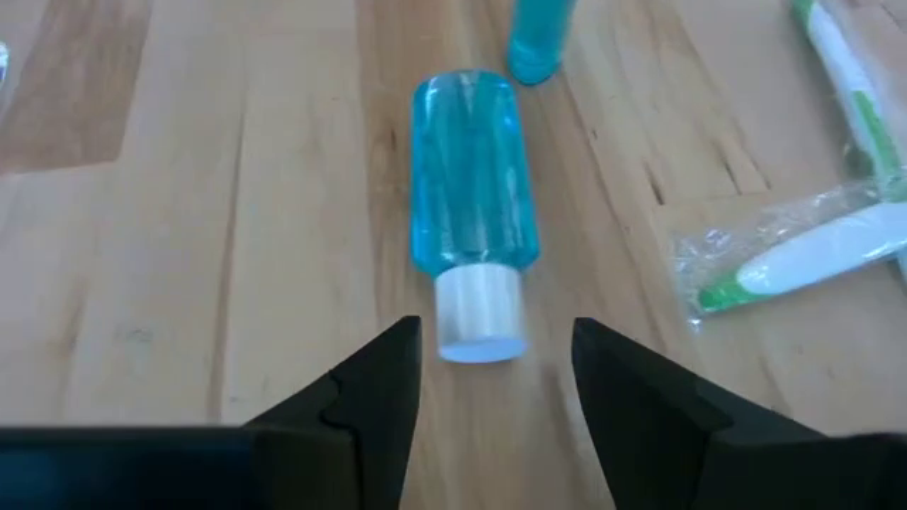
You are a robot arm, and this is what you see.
The Euclidean distance from the gripper fingertips to the teal tube at (474, 191) is 40 mm.
